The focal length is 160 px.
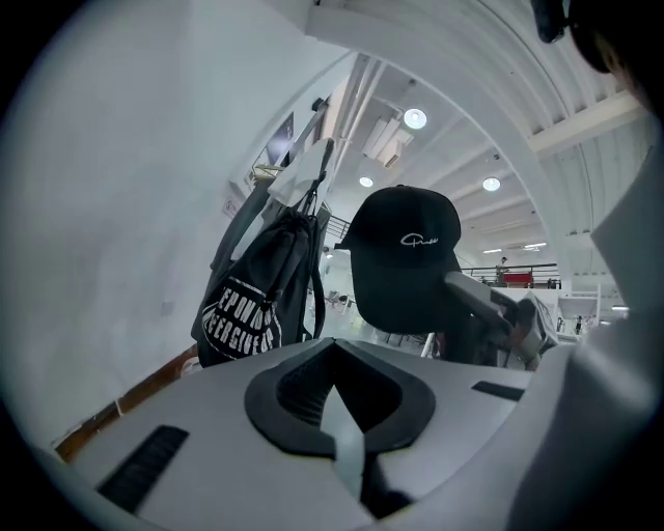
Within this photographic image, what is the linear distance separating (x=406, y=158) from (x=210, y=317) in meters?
5.792

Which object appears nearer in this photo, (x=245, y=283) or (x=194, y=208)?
(x=245, y=283)

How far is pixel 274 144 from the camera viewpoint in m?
1.046

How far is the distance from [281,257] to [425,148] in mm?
5433

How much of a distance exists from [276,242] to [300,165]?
0.391 metres

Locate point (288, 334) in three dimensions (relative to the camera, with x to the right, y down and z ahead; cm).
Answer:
(-9.2, 14.9, 30.9)

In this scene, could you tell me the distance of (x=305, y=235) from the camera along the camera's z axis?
0.393m

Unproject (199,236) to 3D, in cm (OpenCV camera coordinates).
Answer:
(-76.3, -15.8, 73.6)

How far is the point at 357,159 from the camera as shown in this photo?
4653mm

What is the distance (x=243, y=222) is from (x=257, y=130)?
2.392ft

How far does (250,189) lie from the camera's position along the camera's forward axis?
1.030m

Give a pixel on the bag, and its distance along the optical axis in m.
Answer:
(255, 302), 0.249 m

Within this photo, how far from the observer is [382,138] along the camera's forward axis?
3606mm

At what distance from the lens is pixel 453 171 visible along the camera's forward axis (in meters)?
3.842

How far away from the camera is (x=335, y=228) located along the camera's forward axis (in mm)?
6037

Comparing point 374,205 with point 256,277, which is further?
point 256,277

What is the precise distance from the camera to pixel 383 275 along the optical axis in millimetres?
200

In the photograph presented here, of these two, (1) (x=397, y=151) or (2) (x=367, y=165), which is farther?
(2) (x=367, y=165)
